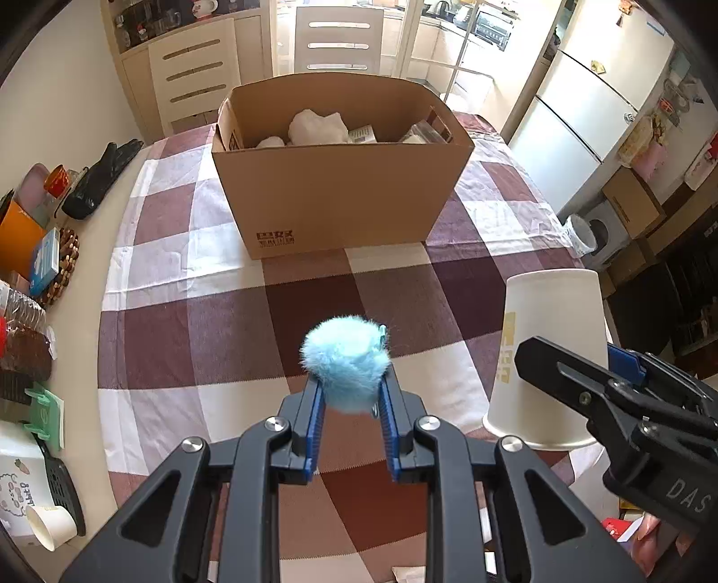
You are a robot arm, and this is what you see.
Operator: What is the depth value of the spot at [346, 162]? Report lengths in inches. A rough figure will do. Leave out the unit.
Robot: 8
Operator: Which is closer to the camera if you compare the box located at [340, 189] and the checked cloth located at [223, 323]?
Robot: box
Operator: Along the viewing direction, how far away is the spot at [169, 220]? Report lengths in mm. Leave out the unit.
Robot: 336
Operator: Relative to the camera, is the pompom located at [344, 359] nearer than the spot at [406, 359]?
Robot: Yep
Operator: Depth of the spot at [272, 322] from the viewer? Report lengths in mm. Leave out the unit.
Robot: 290
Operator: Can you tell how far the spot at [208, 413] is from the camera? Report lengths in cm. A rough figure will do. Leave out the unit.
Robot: 25
